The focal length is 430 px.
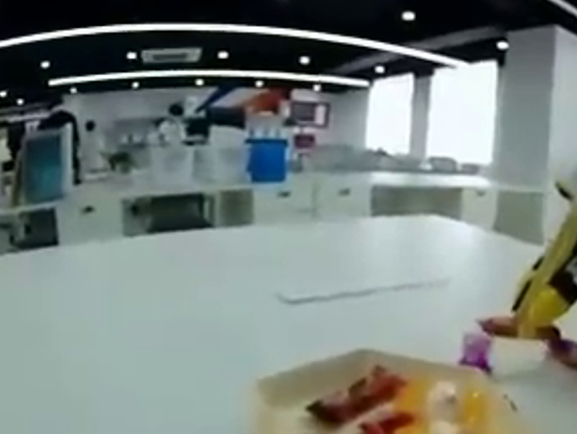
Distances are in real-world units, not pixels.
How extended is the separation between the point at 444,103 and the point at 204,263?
545.6cm

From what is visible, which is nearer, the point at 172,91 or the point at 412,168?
the point at 412,168

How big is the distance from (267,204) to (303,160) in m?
2.154

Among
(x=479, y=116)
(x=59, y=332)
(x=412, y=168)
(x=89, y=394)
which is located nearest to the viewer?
(x=89, y=394)

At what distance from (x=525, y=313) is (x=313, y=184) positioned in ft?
7.650

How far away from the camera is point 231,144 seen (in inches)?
103.90

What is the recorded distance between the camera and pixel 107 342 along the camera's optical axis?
48.9 centimetres

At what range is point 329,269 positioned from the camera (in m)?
0.779

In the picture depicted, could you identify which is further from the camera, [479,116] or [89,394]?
[479,116]

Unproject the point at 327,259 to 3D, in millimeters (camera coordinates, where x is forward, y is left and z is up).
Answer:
(843, -78, -84)

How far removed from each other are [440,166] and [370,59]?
7.796ft

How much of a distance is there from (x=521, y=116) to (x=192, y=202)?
3474 millimetres

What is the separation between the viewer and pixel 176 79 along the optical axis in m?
6.611

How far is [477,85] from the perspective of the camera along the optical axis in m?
5.183

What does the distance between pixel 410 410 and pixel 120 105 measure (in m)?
7.153

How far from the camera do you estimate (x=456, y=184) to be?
319.4 cm

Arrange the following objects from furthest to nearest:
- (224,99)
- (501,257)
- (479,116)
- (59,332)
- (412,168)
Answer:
(224,99) > (479,116) > (412,168) > (501,257) > (59,332)

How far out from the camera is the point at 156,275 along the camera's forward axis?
0.761 m

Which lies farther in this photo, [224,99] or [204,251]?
[224,99]

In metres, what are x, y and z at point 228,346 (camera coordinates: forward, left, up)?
(0.475, 0.073, -0.144)

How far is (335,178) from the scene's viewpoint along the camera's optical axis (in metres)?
2.796

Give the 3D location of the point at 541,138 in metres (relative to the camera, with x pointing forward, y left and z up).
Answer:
(3.817, -2.537, 0.915)

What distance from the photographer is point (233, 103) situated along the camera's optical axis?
645.4cm
